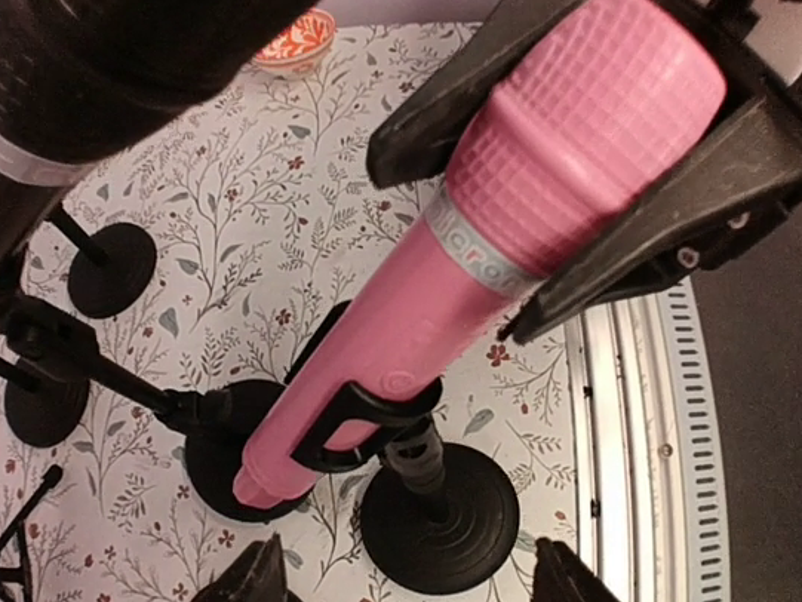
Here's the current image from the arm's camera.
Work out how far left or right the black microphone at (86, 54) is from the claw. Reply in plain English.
About 39 mm left.

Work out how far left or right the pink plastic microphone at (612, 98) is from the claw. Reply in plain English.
About 39 mm right.

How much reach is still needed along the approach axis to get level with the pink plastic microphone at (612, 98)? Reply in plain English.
It's 32 mm.

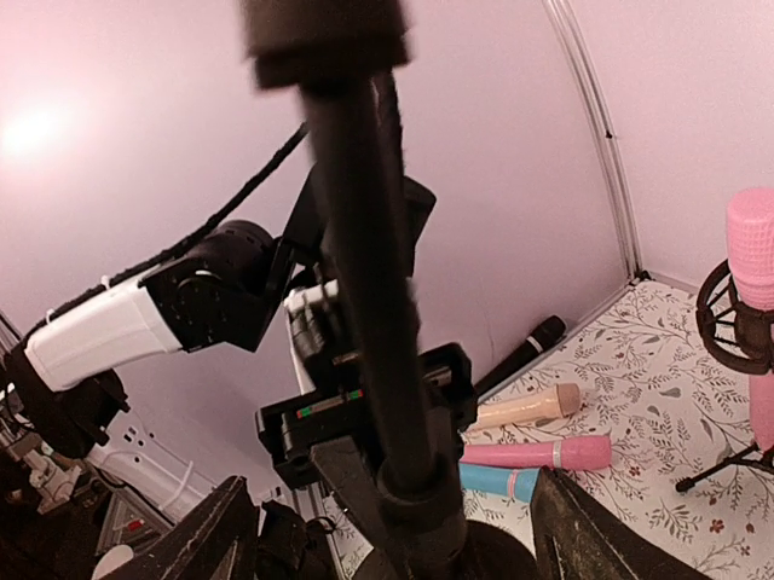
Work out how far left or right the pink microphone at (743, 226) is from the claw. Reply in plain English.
About 175 mm right.

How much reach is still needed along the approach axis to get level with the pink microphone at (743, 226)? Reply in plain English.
It's 86 mm.

